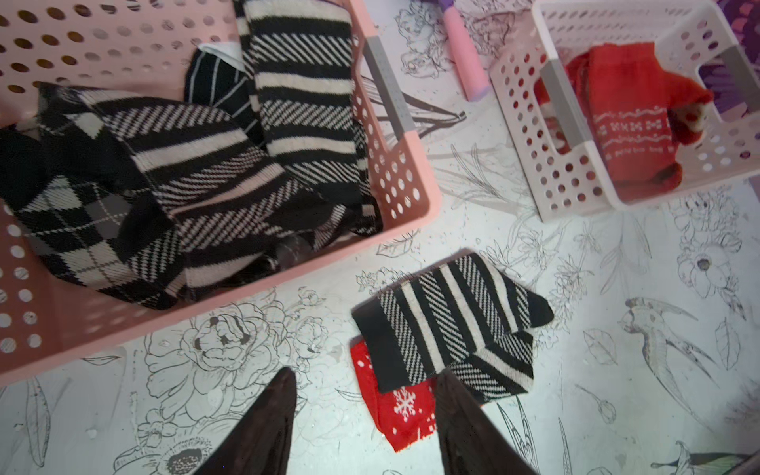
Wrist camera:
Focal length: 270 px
Prompt: In this gripper-camera shot, is the black-and-white striped knitted sock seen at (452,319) positioned more than 20 centimetres from the fingertips, measured point to point? Write 1 for yes and 0 for no.
Response: 0

Prompt: The white basket seen at (571,169) stays where it is. Does the pink basket seen at (67,42) need to be moved left or right to reach it?
Response: right

Prompt: If someone slid the white basket seen at (571,169) over to the black-and-white striped knitted sock, would it travel up or down in the frame?
Response: down

Prompt: Will the fingertips go beyond the white basket seen at (571,169) if the gripper is pushed forward 8 centimetres? Write 1 for yes and 0 for no.
Response: 0

Prompt: With respect to the image's vertical axis, is the pink basket seen at (67,42) displaced down or up from the white basket seen at (571,169)?
Response: up

